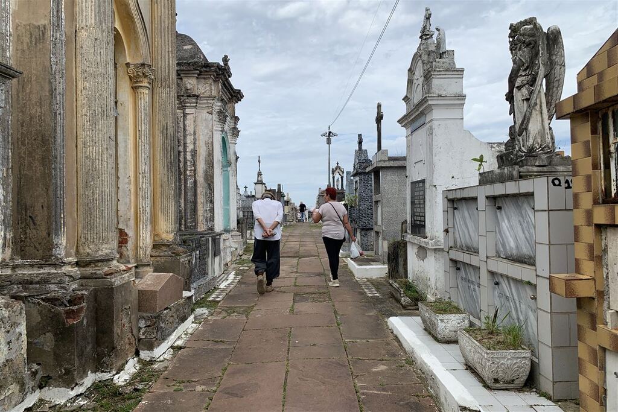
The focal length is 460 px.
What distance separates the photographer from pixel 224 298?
6.91 meters

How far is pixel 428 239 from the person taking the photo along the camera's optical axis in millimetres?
6098

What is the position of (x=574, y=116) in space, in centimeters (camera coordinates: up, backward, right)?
(48, -243, 141)

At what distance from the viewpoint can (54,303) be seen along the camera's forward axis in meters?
3.41

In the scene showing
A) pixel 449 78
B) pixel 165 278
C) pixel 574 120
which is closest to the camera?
pixel 574 120

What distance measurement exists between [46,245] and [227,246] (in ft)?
22.6

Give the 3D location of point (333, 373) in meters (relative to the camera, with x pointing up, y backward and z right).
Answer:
(-1.41, -3.85, 0.20)

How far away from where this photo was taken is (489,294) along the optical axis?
3.81 metres

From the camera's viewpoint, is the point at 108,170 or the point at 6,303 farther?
the point at 108,170

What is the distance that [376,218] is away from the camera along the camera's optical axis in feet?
37.6

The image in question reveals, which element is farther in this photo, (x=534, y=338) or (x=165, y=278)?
(x=165, y=278)

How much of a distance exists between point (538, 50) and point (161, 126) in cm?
418

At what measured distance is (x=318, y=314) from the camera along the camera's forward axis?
580 centimetres

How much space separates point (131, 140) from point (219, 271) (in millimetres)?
4324

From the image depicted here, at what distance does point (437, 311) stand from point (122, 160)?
3.64 meters

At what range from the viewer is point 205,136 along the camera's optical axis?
370 inches

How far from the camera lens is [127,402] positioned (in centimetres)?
340

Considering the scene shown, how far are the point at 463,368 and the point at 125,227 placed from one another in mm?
3750

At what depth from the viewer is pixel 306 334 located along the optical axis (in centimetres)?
493

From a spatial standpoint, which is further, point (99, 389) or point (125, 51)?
point (125, 51)

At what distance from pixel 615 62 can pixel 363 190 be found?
1030 centimetres

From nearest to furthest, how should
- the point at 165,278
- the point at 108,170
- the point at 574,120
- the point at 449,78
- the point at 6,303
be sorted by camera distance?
the point at 574,120
the point at 6,303
the point at 108,170
the point at 165,278
the point at 449,78

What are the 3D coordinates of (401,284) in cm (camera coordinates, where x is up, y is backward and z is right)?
(-114, -666, 134)
